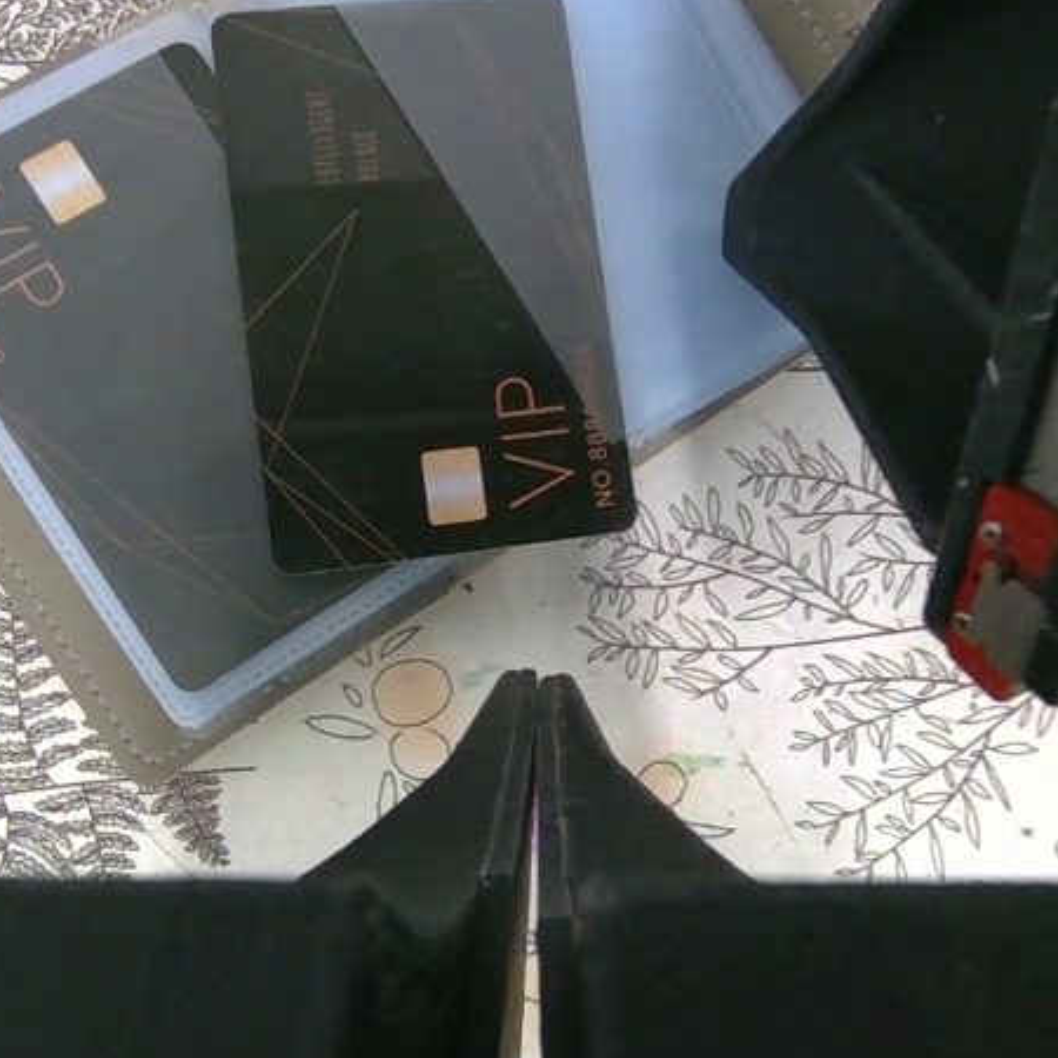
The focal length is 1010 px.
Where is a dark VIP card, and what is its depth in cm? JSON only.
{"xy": [422, 288], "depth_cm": 14.9}
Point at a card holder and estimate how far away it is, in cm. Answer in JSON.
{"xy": [685, 92], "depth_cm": 15.3}
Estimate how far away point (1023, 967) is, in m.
0.032
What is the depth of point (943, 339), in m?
0.112
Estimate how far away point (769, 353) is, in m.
0.160
